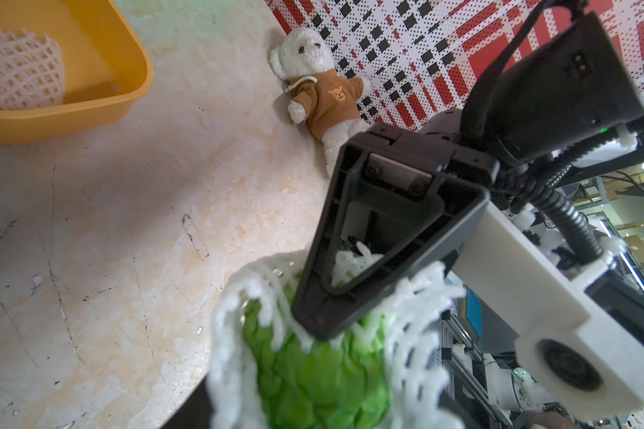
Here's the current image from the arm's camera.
### In the gripper frame, how far must I translate up or down so I'm aligned with the yellow tub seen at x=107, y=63, in centimetres? No need to be exact. Spell it out.
Eleven centimetres up

### In the approach direction, what's the distance between the fingertips and the yellow tub, in centimetres? No need to be exact. Spell it out.
Twenty-five centimetres

### Looking at the image, is the yellow tub situated on the gripper's left or right?
Left

